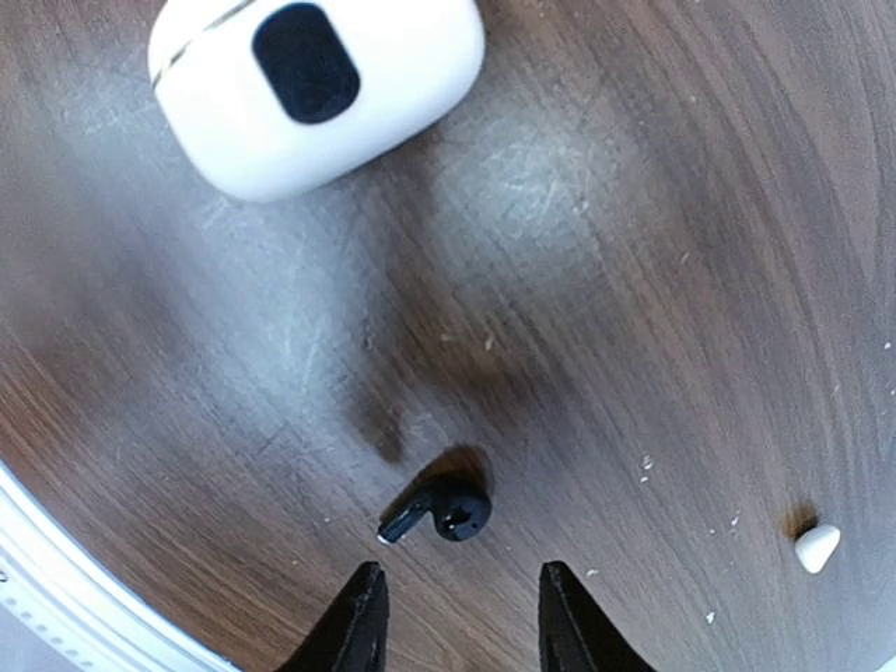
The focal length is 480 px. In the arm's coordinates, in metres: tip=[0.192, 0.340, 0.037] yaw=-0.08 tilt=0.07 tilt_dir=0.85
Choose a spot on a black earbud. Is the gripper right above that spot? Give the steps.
Black earbud: pixel (458, 504)
Where the gripper would land: (458, 524)
Error right in the picture ≈ 0.001 m
Error up in the picture ≈ 0.006 m
Picture right, in the arm's axes = (cos(yaw), sin(yaw)) = (cos(-0.08), sin(-0.08)) = (0.997, -0.080)
Picture up, in the arm's axes = (-sin(yaw), cos(yaw)) = (0.080, 0.997)
Move = error right * picture right + error up * picture up = 0.001 * (0.997, -0.080) + 0.006 * (0.080, 0.997) = (0.001, 0.006) m
Target = tip + move = (0.192, 0.340) + (0.001, 0.006) = (0.193, 0.346) m
Length of the move = sqrt(0.001^2 + 0.006^2) = 0.006 m
Lined up (within 0.02 m)? 0.006 < 0.02, so yes
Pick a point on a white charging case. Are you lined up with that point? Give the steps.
White charging case: pixel (282, 94)
Where the gripper would land: (458, 524)
Error right in the picture ≈ -0.024 m
Error up in the picture ≈ 0.095 m
Picture right, in the arm's axes = (cos(yaw), sin(yaw)) = (cos(-0.08), sin(-0.08)) = (0.997, -0.080)
Picture up, in the arm's axes = (-sin(yaw), cos(yaw)) = (0.080, 0.997)
Move = error right * picture right + error up * picture up = -0.024 * (0.997, -0.080) + 0.095 * (0.080, 0.997) = (-0.016, 0.097) m
Target = tip + move = (0.192, 0.340) + (-0.016, 0.097) = (0.176, 0.437) m
Length of the move = sqrt((-0.016)^2 + 0.097^2) = 0.098 m
Lined up (within 0.02 m)? 0.098 >= 0.02, so no
